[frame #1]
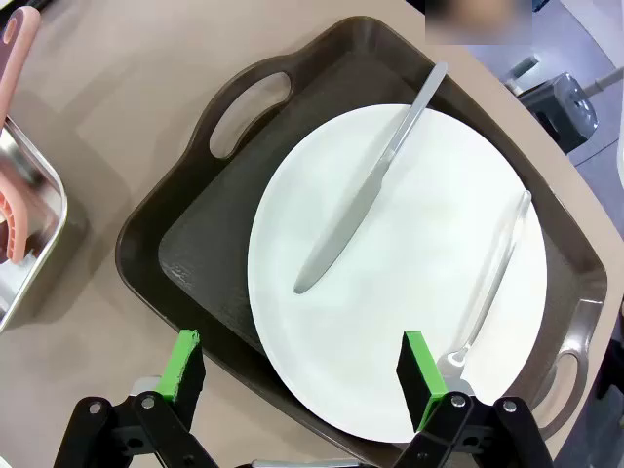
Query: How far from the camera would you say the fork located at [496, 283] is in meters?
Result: 0.275 m
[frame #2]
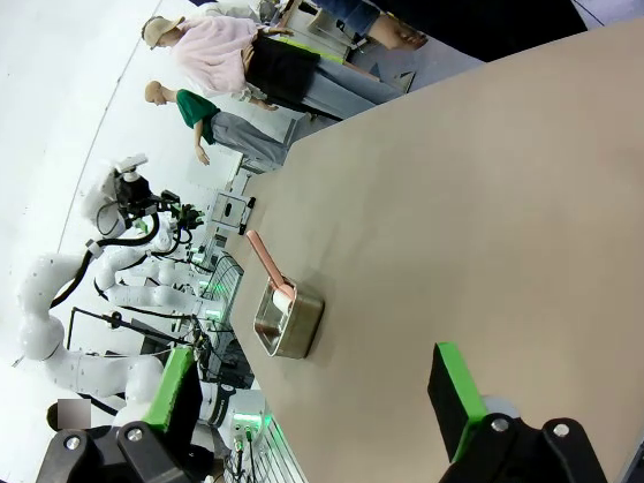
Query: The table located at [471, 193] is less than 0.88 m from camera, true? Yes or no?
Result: Yes
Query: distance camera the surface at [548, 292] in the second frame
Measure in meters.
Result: 0.298 m
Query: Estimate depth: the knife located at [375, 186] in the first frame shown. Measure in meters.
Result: 0.256 m
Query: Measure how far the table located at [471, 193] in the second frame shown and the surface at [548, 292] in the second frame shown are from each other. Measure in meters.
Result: 0.163 m
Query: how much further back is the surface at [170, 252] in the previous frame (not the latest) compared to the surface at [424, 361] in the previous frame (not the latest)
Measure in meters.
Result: 0.121 m
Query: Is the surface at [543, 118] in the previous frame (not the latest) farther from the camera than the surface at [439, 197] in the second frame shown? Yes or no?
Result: Yes
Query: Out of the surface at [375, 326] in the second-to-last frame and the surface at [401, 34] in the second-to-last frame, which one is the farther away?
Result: The surface at [401, 34] in the second-to-last frame
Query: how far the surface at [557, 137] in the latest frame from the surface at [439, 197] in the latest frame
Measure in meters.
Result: 0.172 m
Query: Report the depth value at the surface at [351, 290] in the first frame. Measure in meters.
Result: 0.251 m
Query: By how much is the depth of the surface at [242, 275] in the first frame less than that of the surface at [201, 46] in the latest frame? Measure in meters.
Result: 1.712 m
